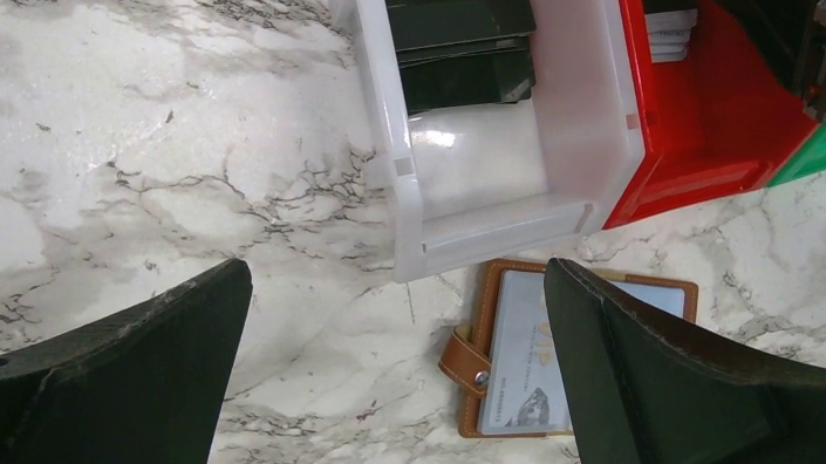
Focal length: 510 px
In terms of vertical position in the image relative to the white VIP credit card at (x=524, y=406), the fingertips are further up.
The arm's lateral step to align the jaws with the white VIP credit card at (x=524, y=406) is 6.5 centimetres right.
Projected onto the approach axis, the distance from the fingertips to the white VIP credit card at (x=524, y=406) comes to 1.8 centimetres.
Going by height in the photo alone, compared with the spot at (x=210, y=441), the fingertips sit higher.
